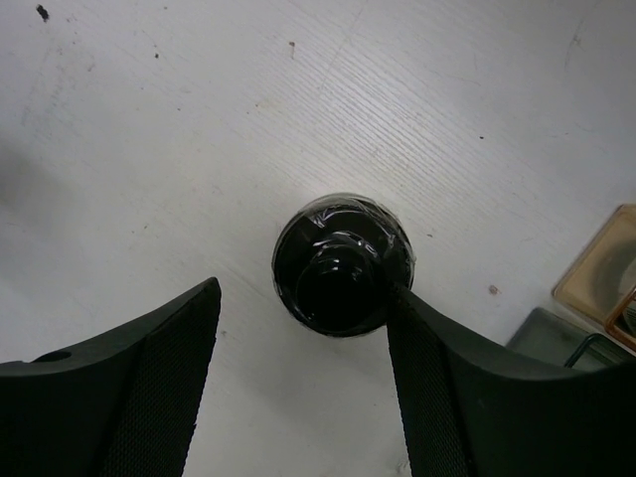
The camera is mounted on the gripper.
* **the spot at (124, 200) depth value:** 27.5 centimeters
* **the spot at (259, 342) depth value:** 27.8 centimeters
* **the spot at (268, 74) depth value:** 25.4 centimeters
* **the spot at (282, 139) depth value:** 25.9 centimeters
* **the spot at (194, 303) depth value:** 11.8 centimeters
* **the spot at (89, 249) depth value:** 28.2 centimeters
